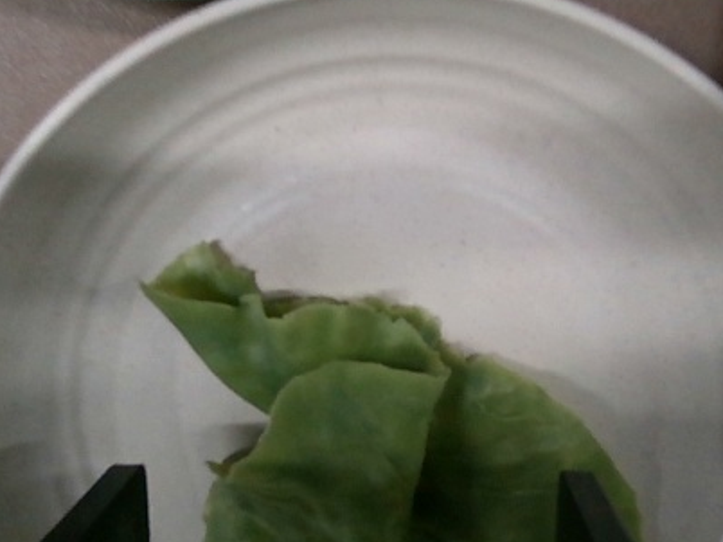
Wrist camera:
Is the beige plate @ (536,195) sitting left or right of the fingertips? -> Right.
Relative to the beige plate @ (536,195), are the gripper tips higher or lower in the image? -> Lower.
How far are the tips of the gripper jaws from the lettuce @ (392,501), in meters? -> 0.017 m.
